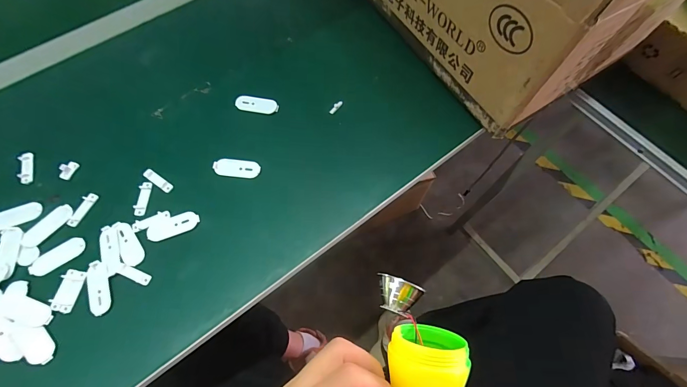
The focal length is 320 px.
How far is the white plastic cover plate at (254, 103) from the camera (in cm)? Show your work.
Endpoints: (234, 101), (278, 108)
Physical span ≈ 5.2 cm
Span in pixels = sqrt((278 - 234)^2 + (108 - 101)^2) = 45 px
Depth = focal length * physical span / span in pixels = 320 * 5.2 / 45 = 37.0 cm
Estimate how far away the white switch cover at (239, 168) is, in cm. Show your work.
Endpoints: (212, 166), (260, 171)
Physical span ≈ 5.3 cm
Span in pixels = sqrt((260 - 212)^2 + (171 - 166)^2) = 48 px
Depth = focal length * physical span / span in pixels = 320 * 5.3 / 48 = 35.3 cm
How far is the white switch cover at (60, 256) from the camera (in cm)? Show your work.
Endpoints: (28, 273), (84, 241)
Physical span ≈ 6.2 cm
Span in pixels = sqrt((84 - 28)^2 + (273 - 241)^2) = 64 px
Depth = focal length * physical span / span in pixels = 320 * 6.2 / 64 = 31.0 cm
